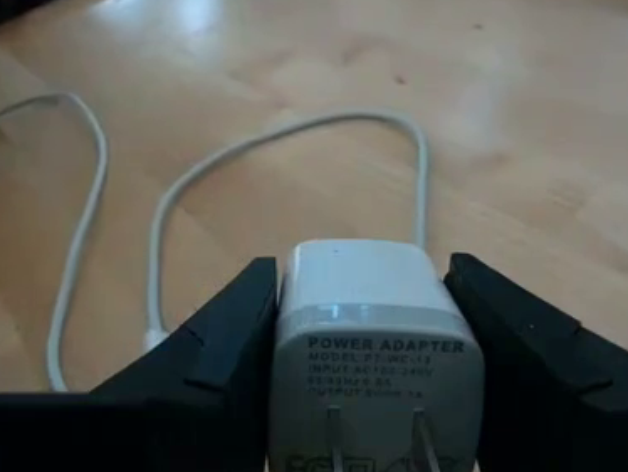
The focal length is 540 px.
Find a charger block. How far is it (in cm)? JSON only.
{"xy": [375, 331], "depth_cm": 7.3}
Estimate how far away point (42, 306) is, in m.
0.235
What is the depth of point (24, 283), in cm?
24.9
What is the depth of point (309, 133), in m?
0.288
